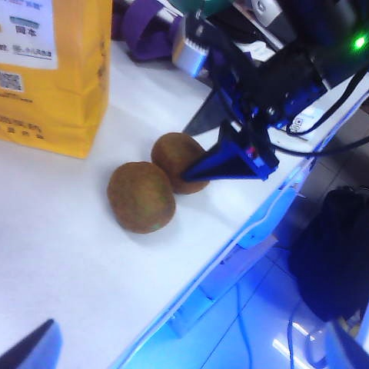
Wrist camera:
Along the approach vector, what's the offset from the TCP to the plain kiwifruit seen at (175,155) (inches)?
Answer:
It's 10.1 inches.
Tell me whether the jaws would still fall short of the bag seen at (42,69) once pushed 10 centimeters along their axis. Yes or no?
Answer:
Yes
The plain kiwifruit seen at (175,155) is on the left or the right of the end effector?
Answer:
Left.
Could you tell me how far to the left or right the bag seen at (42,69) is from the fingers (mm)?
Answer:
138 millimeters left, more or less.
